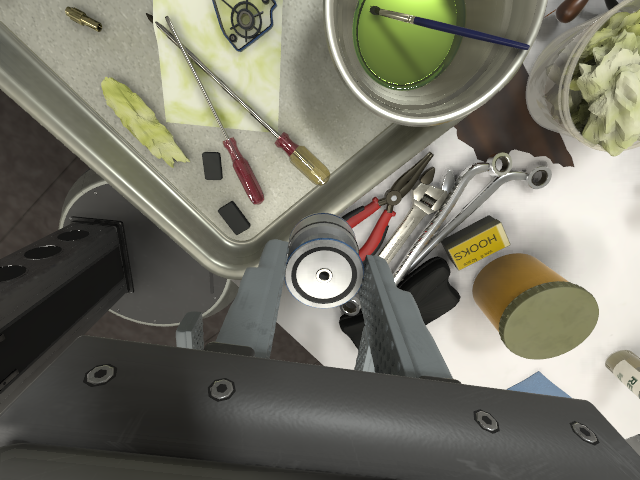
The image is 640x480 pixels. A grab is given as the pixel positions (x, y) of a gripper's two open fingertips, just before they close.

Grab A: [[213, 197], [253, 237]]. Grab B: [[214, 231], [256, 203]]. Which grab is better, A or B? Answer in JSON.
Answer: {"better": "A", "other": "blocked"}

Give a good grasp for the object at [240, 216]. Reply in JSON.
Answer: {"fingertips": [[220, 225], [249, 210]]}

